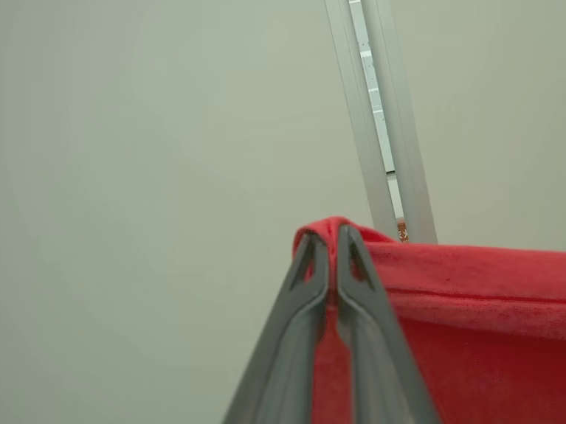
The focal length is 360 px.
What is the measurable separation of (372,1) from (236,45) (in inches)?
7.27

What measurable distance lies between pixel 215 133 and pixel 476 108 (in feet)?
1.142

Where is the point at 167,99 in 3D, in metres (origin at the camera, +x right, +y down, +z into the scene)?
(-0.146, -0.144, 0.478)

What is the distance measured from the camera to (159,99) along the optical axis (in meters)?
0.478

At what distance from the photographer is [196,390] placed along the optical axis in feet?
1.595

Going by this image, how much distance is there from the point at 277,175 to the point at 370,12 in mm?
245

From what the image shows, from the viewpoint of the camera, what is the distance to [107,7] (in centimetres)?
47.5

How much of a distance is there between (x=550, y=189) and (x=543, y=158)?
44 mm

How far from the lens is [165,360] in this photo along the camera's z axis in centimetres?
48.7

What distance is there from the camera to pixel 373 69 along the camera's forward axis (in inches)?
18.27

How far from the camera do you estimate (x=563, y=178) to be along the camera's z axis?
45.5 centimetres

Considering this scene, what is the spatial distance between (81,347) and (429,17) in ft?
2.072

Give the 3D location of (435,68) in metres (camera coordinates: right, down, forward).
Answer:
(0.202, -0.190, 0.459)

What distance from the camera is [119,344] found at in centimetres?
48.9

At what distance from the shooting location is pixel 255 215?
0.479 metres

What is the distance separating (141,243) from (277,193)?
0.187 meters

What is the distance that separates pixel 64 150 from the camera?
48.1 centimetres

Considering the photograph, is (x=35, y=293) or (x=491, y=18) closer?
(x=491, y=18)

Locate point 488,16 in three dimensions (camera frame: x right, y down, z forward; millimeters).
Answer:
(274, -262, 452)
